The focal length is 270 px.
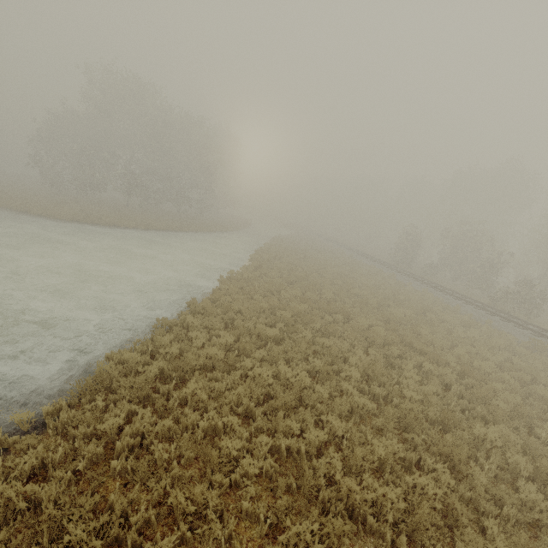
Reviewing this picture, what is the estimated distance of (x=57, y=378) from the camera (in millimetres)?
6625

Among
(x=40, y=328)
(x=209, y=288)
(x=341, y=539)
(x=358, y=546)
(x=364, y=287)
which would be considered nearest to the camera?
(x=341, y=539)

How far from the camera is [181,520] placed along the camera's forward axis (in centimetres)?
414

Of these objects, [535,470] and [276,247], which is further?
[276,247]

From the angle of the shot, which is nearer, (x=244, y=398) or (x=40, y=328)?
(x=244, y=398)

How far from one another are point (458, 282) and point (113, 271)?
34.2m

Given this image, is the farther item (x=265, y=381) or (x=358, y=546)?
(x=265, y=381)

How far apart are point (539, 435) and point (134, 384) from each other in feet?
36.0

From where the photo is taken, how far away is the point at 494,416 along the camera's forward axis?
7941mm

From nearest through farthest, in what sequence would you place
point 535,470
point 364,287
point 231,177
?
point 535,470
point 364,287
point 231,177

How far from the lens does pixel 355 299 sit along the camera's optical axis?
56.1 feet

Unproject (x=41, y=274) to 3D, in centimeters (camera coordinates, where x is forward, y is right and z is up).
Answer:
(1280, -1086, -2)

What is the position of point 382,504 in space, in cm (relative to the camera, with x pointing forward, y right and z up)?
(488, 193, -411)

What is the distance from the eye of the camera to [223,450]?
206 inches

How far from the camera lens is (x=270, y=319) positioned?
1137 centimetres

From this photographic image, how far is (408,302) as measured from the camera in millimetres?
17828

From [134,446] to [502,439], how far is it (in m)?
8.87

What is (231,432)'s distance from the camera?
5609 millimetres

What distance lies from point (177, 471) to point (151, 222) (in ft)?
94.0
